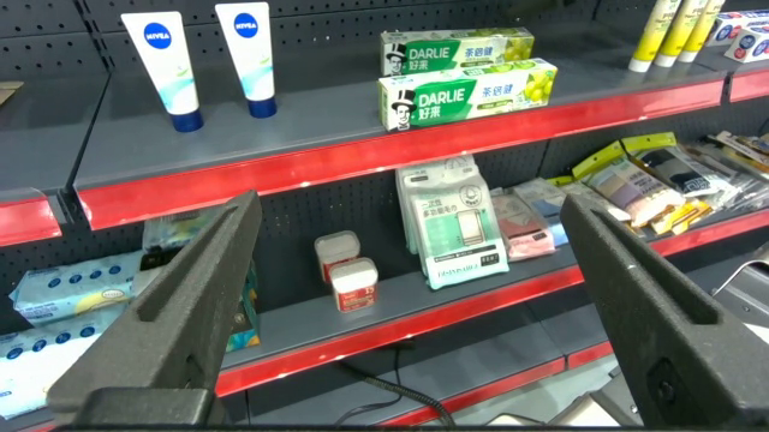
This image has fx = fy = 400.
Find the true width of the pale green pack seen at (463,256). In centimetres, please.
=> 17.5 cm or so.
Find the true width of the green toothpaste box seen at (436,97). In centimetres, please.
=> 5.7 cm or so.
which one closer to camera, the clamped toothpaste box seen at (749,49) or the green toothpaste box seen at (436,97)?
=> The green toothpaste box, it seems.
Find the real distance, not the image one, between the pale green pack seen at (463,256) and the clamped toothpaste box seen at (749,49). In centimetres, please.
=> About 57.2 cm apart.
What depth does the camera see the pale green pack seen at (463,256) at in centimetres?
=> Close to 81.6 cm.
